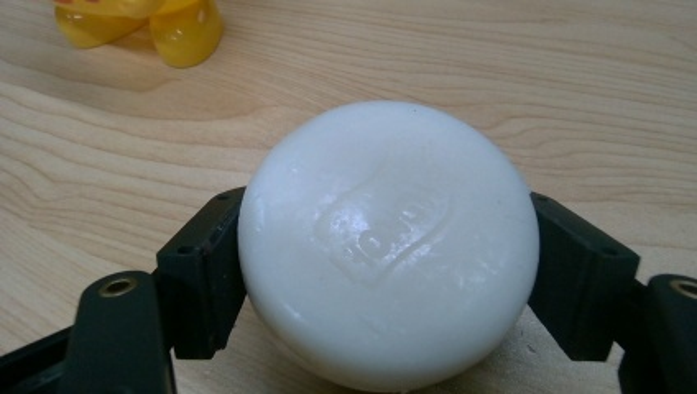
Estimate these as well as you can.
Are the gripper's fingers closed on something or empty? They are closed on something, with one finger on each side of it.
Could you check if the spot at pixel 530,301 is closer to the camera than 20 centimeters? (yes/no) Yes.
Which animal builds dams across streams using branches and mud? Beavers build dams from branches and mud.
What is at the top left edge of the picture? Part of a shiny yellow object
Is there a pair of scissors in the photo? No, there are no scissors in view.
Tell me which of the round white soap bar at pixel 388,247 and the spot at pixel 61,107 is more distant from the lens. The spot at pixel 61,107.
